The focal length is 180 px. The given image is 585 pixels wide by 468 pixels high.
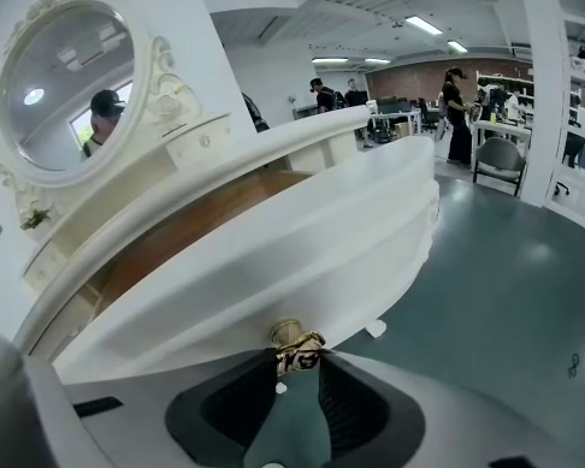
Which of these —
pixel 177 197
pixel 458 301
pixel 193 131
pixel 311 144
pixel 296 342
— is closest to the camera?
pixel 296 342

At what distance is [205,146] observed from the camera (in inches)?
15.06

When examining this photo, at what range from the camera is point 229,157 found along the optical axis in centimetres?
17.2

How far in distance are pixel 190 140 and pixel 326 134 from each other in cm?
31.9

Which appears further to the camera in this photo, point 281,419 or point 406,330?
point 406,330

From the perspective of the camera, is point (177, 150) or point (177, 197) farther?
point (177, 150)

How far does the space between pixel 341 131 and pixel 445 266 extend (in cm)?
84.9

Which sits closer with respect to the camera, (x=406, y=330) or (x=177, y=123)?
(x=177, y=123)

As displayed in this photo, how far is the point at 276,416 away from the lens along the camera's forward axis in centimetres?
42.1

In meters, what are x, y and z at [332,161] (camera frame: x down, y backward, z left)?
(-0.112, -0.268, -0.061)

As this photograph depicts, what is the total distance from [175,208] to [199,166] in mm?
49

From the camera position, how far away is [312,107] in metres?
3.280

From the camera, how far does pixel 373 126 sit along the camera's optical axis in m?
4.387

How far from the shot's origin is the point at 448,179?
1.433m

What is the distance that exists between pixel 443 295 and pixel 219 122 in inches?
37.74

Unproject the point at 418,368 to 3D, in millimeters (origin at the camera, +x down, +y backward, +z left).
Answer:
(422, -405, -406)

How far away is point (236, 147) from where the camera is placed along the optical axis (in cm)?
17.5

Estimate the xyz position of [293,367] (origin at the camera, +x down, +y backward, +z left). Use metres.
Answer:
(0.077, -0.088, 0.000)

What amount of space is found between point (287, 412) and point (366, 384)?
0.647 meters

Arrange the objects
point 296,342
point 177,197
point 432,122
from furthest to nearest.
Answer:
point 432,122, point 177,197, point 296,342

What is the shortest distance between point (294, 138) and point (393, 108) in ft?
18.539

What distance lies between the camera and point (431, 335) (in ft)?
1.559

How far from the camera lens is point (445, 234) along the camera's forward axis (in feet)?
2.847
